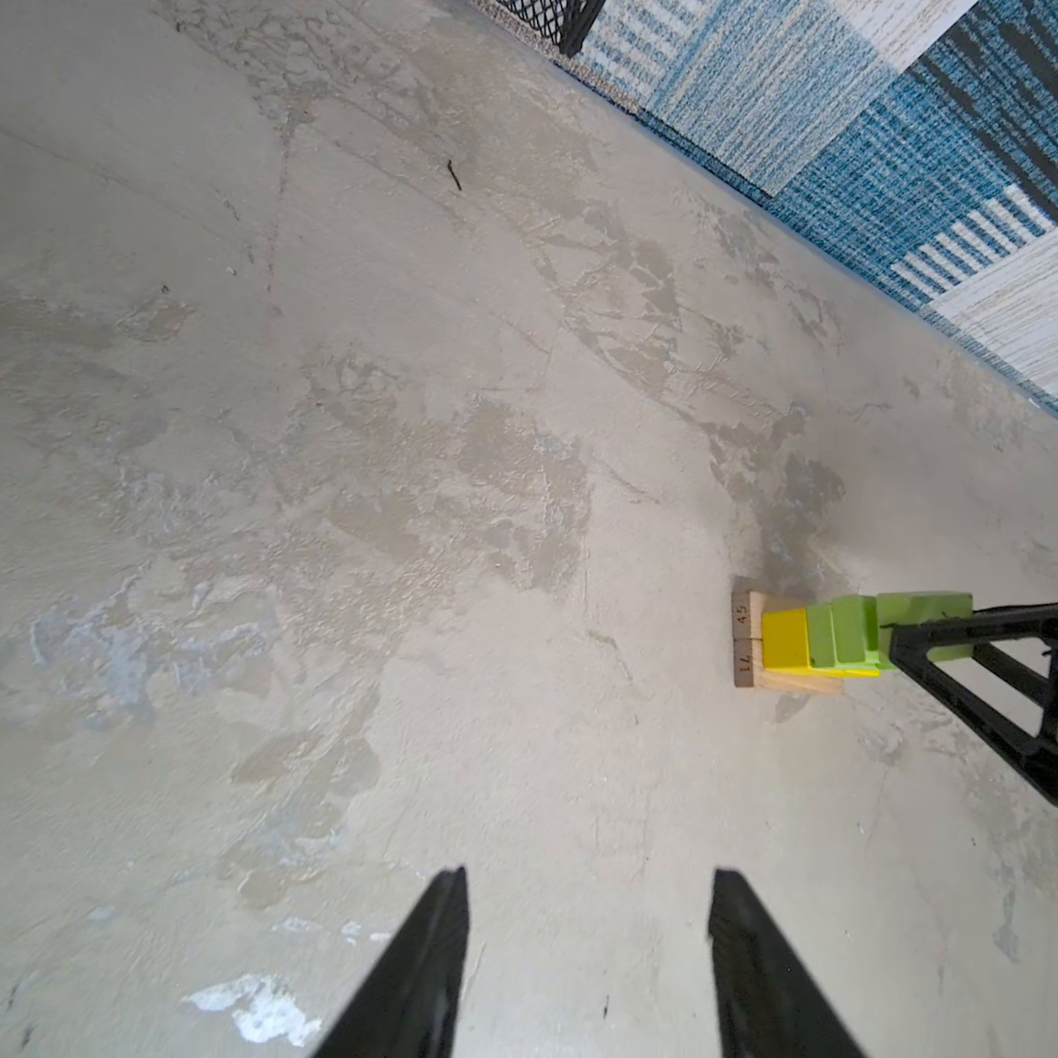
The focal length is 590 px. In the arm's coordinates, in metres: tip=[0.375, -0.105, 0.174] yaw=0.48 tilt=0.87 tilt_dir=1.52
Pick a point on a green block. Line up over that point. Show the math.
Green block: pixel (856, 607)
Spot straight below the gripper: (368, 750)
Error right in the picture ≈ 0.205 m
Error up in the picture ≈ 0.054 m
Picture right, in the arm's axes = (cos(yaw), sin(yaw)) = (cos(0.48), sin(0.48)) = (0.887, 0.462)
Picture up, in the arm's axes = (-sin(yaw), cos(yaw)) = (-0.462, 0.887)
Move = error right · picture right + error up · picture up = 0.205 · (0.887, 0.462) + 0.054 · (-0.462, 0.887) = (0.157, 0.143) m
Goal = tip + move = (0.375, -0.105) + (0.157, 0.143) = (0.532, 0.038) m
Distance to move = √(0.157² + 0.143²) = 0.212 m
Lined up before the move (within 0.02 m)? 0.212 ≥ 0.02, so no
